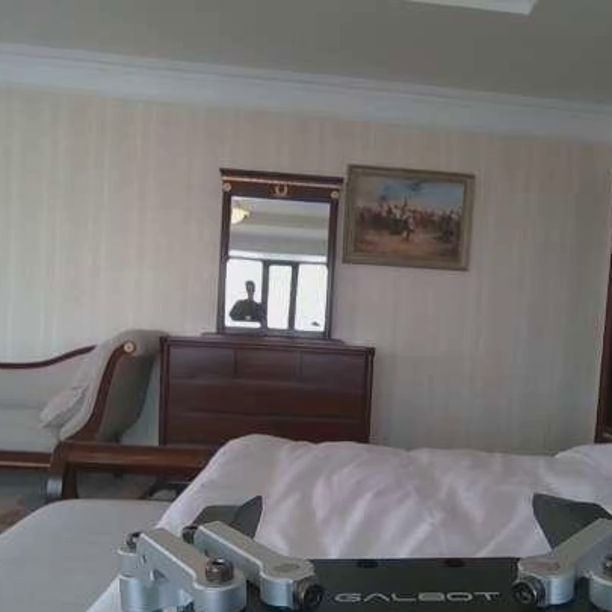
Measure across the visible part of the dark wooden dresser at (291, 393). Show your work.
Real span ≈ 113.4 cm
Endpoints: (160, 393), (369, 393)
Apparent span = 369 - 160 = 209 px
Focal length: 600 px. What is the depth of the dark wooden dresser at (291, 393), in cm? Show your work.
Depth = focal length × real span / apparent span = 600 × 113.4 / 209 = 325.6 cm
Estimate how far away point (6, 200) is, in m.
3.533
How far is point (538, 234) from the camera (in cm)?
387.5
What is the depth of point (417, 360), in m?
3.858
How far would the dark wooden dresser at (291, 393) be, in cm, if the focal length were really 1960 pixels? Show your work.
Depth = focal length × real span / apparent span = 1960 × 113.4 / 209 = 1063.5 cm
